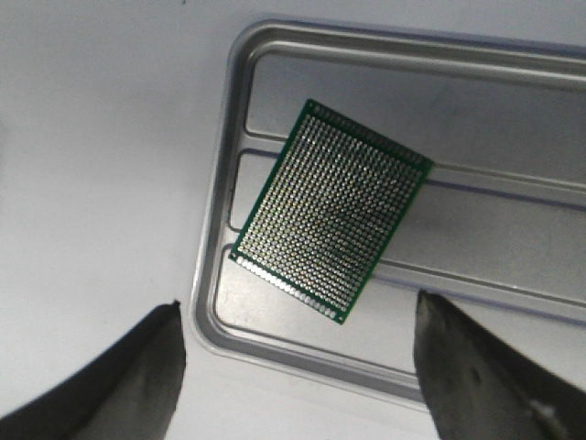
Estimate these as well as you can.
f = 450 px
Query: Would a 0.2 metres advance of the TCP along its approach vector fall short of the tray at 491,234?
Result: no
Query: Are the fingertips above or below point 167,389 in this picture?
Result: above
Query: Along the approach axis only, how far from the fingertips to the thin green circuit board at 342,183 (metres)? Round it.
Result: 0.09 metres
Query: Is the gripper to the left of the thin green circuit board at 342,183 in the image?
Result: yes
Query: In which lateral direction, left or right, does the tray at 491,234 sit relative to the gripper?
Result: right
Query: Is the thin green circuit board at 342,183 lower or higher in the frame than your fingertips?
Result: higher
